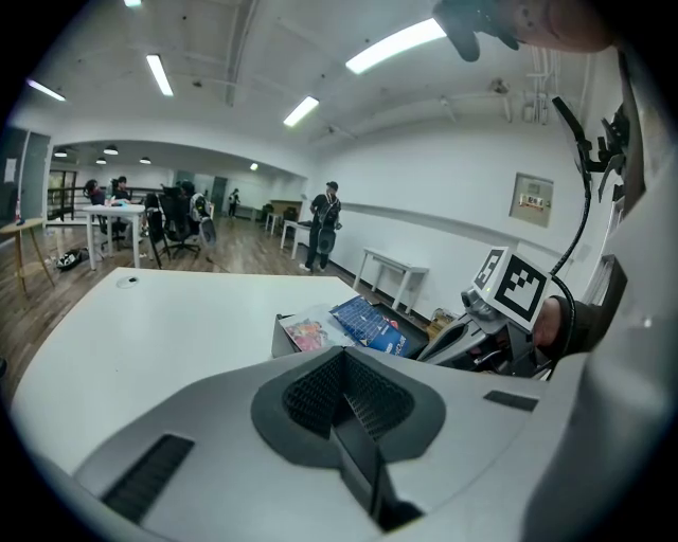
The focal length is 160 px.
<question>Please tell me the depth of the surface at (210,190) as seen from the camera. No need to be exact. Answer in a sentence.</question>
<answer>The surface at (210,190) sits 368 centimeters from the camera.</answer>
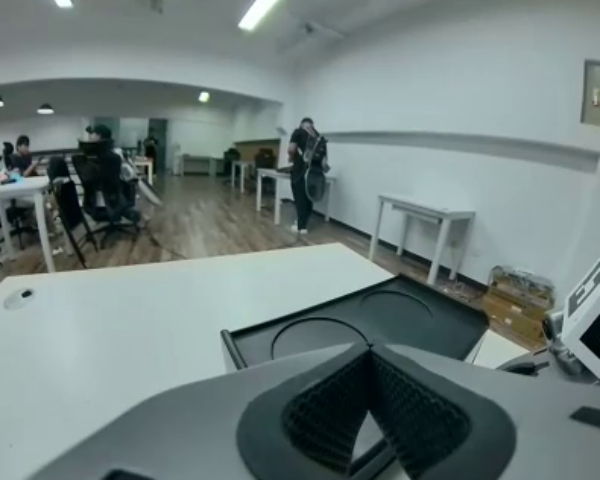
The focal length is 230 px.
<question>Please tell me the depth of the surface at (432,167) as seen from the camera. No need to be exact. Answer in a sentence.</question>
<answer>The surface at (432,167) sits 205 centimeters from the camera.</answer>
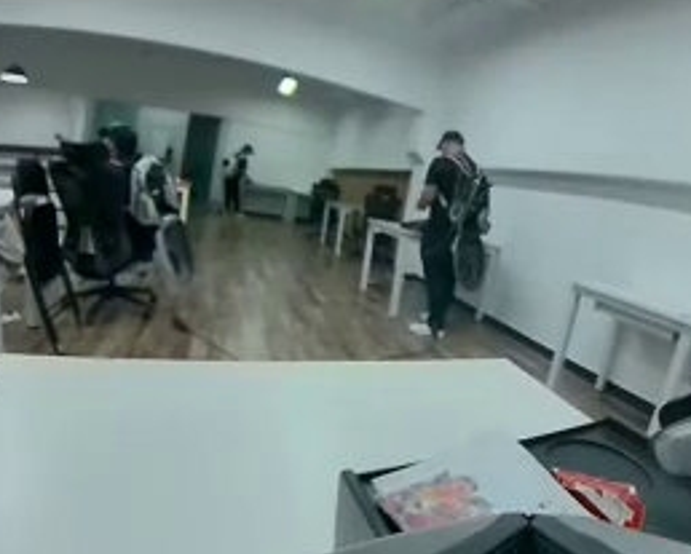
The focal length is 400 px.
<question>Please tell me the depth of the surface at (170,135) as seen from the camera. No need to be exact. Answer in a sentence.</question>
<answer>The surface at (170,135) sits 519 centimeters from the camera.</answer>
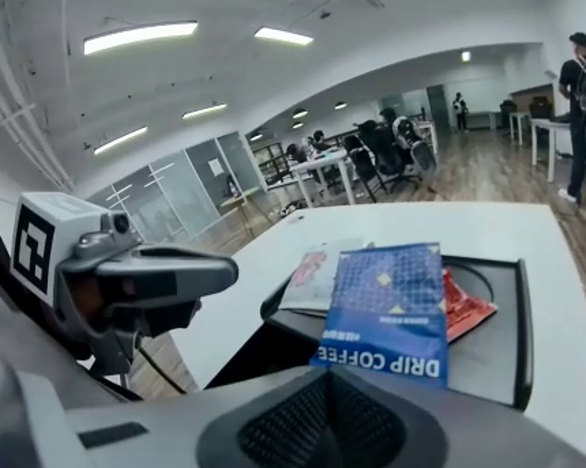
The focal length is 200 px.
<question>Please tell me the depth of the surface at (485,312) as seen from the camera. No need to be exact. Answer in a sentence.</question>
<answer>The surface at (485,312) sits 11 centimeters from the camera.</answer>
